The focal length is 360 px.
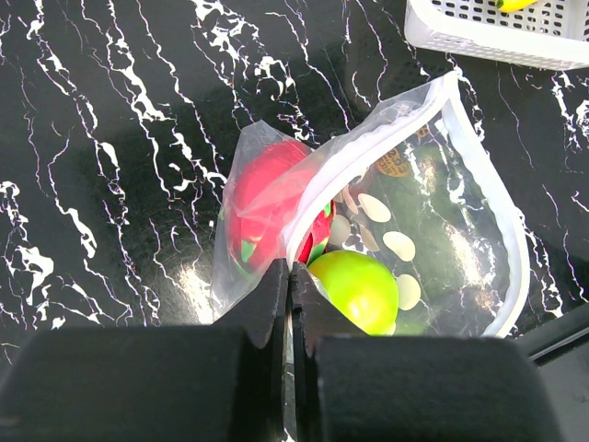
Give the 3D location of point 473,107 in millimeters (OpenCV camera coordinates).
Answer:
(197, -130, 394)

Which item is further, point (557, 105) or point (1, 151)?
point (557, 105)

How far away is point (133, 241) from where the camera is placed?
14.14 inches

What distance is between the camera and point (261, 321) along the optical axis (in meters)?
0.086

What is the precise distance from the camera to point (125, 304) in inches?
14.14

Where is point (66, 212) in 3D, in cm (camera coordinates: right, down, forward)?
(-22.7, -1.2, 35.2)

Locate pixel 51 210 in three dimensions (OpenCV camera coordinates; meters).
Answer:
(-0.241, -0.014, 0.351)

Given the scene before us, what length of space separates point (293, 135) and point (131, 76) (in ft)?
0.565

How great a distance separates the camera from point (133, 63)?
1.168 ft

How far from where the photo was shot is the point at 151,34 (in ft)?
1.172

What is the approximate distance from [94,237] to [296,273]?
0.300 meters

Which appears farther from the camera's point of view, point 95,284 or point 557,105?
point 557,105

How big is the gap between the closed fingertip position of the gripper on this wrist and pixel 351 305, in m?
0.126

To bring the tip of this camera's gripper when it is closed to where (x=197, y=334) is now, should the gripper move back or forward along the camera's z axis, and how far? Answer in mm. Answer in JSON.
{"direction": "back", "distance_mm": 114}

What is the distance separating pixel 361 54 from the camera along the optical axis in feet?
1.246

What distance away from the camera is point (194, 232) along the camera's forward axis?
36.5 cm

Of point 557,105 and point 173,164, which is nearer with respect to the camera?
point 173,164

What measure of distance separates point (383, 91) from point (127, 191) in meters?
0.285

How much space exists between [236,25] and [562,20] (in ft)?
1.182

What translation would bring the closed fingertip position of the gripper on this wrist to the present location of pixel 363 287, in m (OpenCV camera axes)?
(0.052, 0.028, 0.117)

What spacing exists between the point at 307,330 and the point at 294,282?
4.2cm

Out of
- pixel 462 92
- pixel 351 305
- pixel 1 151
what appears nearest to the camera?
pixel 351 305

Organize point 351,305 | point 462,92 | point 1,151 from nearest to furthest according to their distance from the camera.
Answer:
point 351,305
point 1,151
point 462,92

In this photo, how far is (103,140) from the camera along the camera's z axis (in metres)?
0.354

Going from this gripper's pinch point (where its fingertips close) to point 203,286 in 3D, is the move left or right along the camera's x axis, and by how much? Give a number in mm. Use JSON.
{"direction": "left", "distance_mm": 92}

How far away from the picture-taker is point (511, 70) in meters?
0.398

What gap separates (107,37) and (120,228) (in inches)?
7.52
